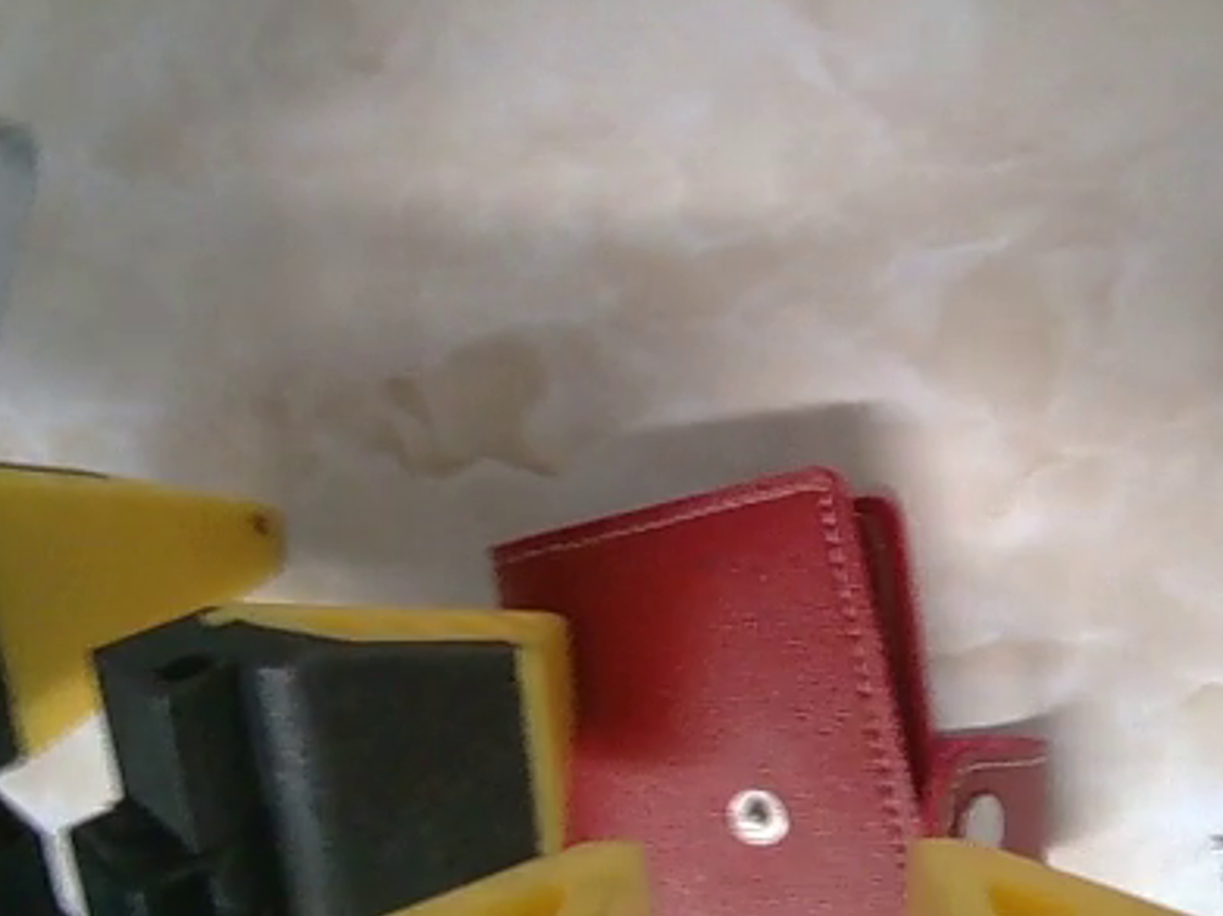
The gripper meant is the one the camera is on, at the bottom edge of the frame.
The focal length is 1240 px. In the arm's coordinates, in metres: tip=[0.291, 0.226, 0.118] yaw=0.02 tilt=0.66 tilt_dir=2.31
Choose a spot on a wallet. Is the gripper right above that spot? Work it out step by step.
Wallet: pixel (758, 742)
Where the gripper would land: (1091, 680)
Offset right in the image ~ -0.046 m
Offset up in the image ~ -0.010 m
Image right, in the arm's axes = (cos(yaw), sin(yaw)) = (cos(0.02), sin(0.02)) = (1.000, 0.020)
Image up, in the arm's axes = (-sin(yaw), cos(yaw)) = (-0.020, 1.000)
Move = offset right * image right + offset up * image up = -0.046 * (1.000, 0.020) + (-0.010) * (-0.020, 1.000) = (-0.046, -0.011) m
New position = tip + move = (0.291, 0.226) + (-0.046, -0.011) = (0.245, 0.215) m
Length of the move = sqrt((-0.046)**2 + (-0.011)**2) = 0.047 m
Lined up (within 0.02 m)? 0.047 >= 0.02, so no
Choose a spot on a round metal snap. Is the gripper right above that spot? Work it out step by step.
Round metal snap: pixel (758, 820)
Where the gripper would land: (1091, 680)
Offset right in the image ~ -0.047 m
Offset up in the image ~ -0.022 m
Image right, in the arm's axes = (cos(yaw), sin(yaw)) = (cos(0.02), sin(0.02)) = (1.000, 0.020)
Image up, in the arm's axes = (-sin(yaw), cos(yaw)) = (-0.020, 1.000)
Move = offset right * image right + offset up * image up = -0.047 * (1.000, 0.020) + (-0.022) * (-0.020, 1.000) = (-0.047, -0.023) m
New position = tip + move = (0.291, 0.226) + (-0.047, -0.023) = (0.244, 0.203) m
Length of the move = sqrt((-0.047)**2 + (-0.023)**2) = 0.052 m
Lined up (within 0.02 m)? 0.052 >= 0.02, so no
